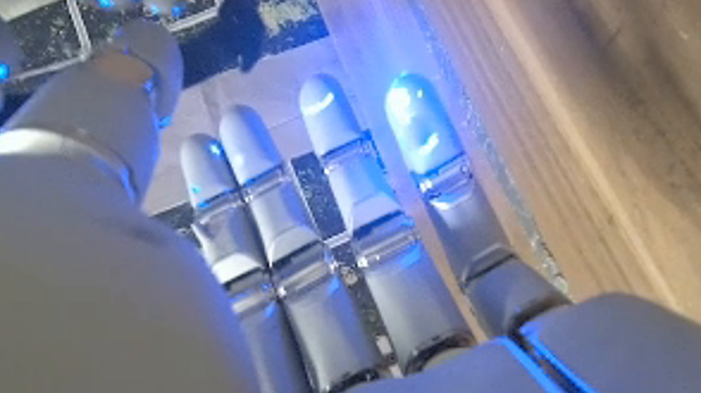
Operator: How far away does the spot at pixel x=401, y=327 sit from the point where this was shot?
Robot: 11.8 cm
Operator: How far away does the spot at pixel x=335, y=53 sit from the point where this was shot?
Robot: 72.4 cm
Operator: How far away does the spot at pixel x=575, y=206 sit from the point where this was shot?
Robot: 26.3 cm
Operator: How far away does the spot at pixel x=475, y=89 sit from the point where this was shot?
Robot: 33.7 cm
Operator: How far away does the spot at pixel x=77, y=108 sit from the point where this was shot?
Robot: 8.0 cm
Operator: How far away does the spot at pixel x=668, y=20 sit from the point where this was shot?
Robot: 18.2 cm
